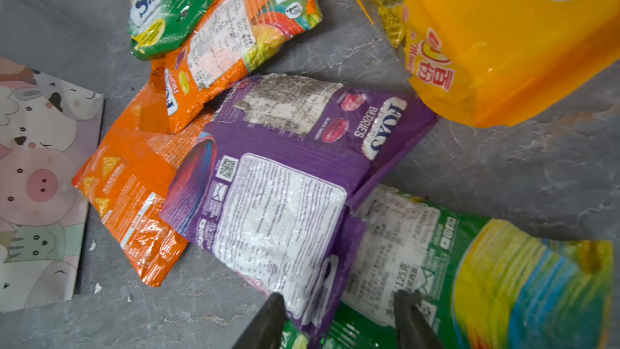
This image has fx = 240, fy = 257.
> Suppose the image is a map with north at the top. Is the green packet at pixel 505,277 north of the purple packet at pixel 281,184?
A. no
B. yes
A. no
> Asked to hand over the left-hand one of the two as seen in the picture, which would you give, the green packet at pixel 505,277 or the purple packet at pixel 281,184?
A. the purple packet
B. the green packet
A. the purple packet
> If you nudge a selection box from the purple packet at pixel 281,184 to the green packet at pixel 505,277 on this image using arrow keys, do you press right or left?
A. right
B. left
A. right
